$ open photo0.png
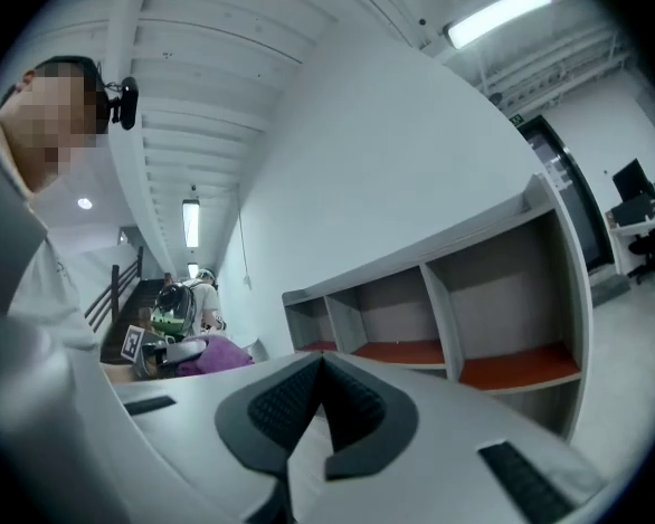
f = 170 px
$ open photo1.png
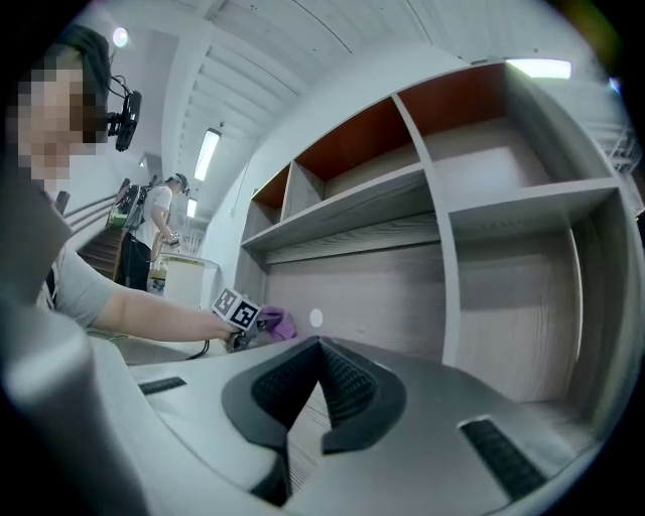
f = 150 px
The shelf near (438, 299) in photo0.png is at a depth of twenty-eight centimetres.
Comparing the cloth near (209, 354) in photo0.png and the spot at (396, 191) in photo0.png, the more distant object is the spot at (396, 191) in photo0.png.
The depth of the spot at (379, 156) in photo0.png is fifty-one centimetres.
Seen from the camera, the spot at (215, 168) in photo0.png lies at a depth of one hundred eighty centimetres.
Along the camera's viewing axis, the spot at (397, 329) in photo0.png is forty-seven centimetres out.
